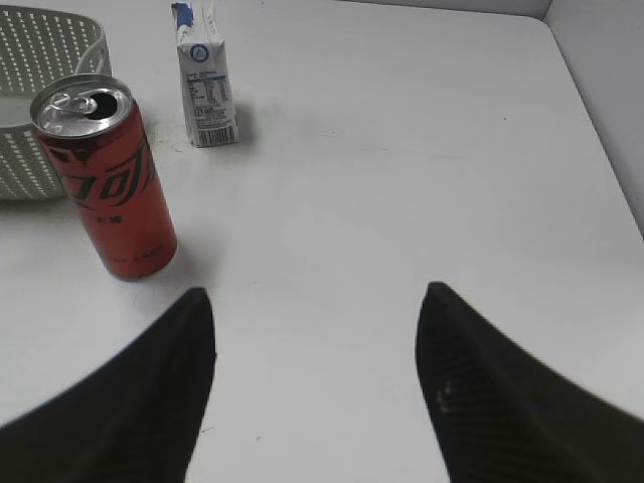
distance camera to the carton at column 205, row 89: 41 cm
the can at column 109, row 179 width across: 5 cm
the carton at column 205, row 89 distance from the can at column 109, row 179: 15 cm
